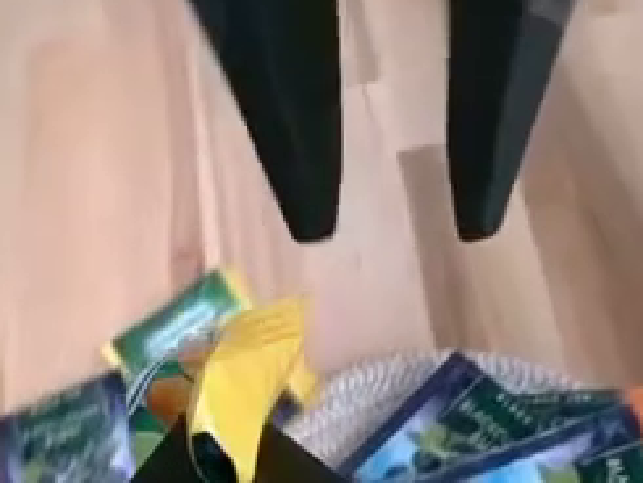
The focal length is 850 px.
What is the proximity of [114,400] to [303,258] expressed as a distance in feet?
0.325

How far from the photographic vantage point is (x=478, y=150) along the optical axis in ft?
0.474

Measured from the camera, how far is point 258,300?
1.175 ft

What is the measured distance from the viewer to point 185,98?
16.28 inches

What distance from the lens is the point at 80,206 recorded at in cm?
39.2

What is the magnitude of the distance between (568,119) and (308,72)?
0.242 meters

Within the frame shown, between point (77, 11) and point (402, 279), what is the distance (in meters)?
0.235

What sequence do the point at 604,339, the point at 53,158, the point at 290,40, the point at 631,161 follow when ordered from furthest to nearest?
the point at 53,158, the point at 631,161, the point at 604,339, the point at 290,40

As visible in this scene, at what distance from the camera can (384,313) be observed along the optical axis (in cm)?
34.8

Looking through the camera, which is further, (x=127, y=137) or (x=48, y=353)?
(x=127, y=137)

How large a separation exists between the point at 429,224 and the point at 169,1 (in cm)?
18.8

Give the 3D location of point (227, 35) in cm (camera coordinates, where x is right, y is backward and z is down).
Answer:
(-1.8, -15.5, -3.7)

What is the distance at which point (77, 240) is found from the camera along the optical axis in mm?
384

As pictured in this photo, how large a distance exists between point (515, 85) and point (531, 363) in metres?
0.209

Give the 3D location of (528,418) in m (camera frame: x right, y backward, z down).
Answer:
(0.068, -0.305, 0.061)

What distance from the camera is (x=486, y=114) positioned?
14.2 centimetres

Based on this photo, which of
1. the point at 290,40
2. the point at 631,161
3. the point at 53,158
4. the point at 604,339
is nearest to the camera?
the point at 290,40

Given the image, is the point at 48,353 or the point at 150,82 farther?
the point at 150,82

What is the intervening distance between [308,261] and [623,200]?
4.84 inches

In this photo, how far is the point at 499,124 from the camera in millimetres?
142

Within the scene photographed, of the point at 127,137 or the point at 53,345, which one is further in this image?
the point at 127,137

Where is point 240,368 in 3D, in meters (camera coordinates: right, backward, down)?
(-0.010, -0.106, 0.016)

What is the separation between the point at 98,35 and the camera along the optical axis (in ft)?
1.448
